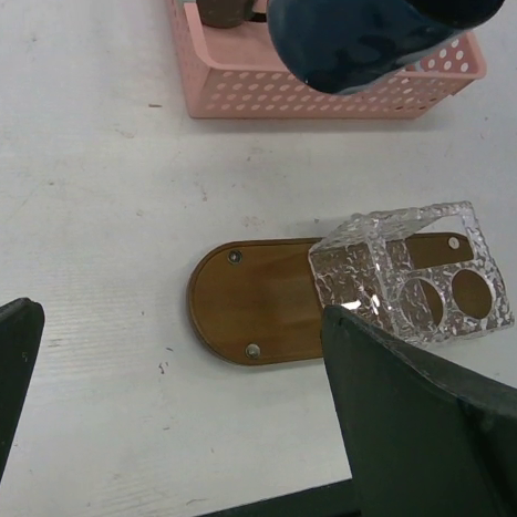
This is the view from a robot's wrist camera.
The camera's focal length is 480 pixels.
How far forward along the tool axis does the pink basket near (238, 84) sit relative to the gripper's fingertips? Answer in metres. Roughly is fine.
0.28 m
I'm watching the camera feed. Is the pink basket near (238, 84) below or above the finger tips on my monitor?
above
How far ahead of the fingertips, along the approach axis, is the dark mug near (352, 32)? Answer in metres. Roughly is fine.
0.14 m
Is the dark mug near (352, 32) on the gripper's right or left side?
right
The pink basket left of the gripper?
no
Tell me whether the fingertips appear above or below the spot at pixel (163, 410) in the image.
above
